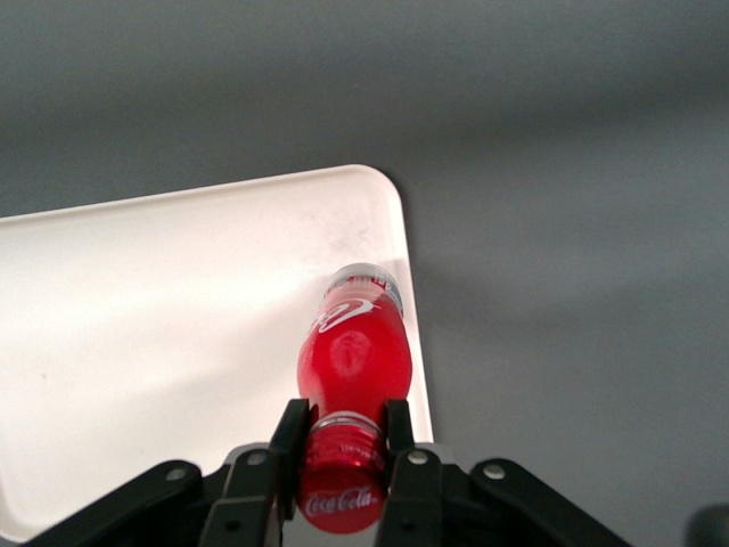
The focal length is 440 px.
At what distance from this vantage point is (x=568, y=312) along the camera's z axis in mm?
347

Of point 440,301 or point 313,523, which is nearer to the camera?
point 313,523

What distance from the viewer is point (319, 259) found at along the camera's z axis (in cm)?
33.8

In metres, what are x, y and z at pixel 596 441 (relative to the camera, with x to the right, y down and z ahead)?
(0.189, 0.139, 0.362)

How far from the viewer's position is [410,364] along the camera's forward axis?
0.568ft

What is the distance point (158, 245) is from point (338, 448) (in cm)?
27.8

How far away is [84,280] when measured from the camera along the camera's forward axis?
339mm

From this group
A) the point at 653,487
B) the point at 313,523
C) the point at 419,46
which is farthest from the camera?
the point at 653,487

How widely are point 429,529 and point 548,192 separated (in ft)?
1.007

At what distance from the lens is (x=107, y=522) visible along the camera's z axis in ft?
0.283

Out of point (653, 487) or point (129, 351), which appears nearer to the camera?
point (129, 351)

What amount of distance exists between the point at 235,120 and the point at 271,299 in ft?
0.451

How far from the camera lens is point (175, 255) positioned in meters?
0.337

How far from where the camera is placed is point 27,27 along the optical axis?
0.318m

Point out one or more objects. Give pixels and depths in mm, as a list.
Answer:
- bottle [353,358]: 153 mm
- red cap [342,495]: 114 mm

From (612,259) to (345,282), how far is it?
233 mm

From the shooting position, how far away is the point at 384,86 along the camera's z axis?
1.063 feet

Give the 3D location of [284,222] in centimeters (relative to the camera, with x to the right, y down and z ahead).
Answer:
(-6.5, -3.9, 33.5)
